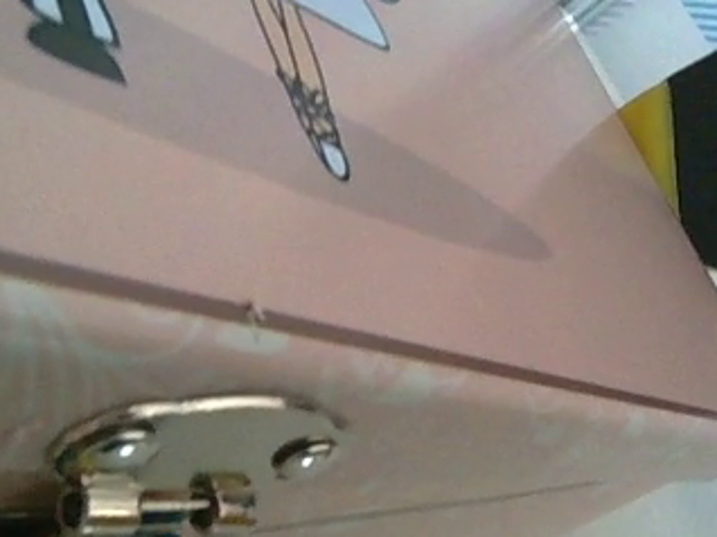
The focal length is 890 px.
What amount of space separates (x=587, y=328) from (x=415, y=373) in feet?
0.12

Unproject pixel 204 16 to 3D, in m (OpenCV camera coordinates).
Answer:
(-0.012, -0.020, 0.073)

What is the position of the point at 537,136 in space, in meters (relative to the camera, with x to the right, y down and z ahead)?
(0.025, -0.018, 0.125)

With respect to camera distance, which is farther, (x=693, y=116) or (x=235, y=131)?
(x=693, y=116)

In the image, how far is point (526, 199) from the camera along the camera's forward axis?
0.352 feet

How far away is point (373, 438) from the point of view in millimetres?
75

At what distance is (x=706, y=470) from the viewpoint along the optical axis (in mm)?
135

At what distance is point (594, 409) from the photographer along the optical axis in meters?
0.09

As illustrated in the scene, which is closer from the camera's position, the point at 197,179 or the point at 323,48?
the point at 197,179

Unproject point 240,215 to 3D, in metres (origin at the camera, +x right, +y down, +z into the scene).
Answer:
(-0.008, -0.003, 0.062)

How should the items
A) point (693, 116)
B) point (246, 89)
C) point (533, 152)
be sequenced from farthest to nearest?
1. point (693, 116)
2. point (533, 152)
3. point (246, 89)

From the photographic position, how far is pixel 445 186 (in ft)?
0.30

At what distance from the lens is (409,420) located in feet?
0.24

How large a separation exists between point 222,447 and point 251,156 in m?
0.02

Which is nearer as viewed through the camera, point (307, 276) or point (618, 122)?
point (307, 276)

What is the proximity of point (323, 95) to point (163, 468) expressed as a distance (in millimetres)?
36

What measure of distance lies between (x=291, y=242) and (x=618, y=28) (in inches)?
30.85

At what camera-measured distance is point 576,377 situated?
3.52 inches

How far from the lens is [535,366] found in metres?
0.08

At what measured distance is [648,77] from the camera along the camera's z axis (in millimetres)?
766

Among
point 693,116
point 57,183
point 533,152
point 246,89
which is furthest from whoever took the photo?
point 693,116

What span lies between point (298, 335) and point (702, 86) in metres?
0.14

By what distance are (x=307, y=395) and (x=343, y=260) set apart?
0.01 metres
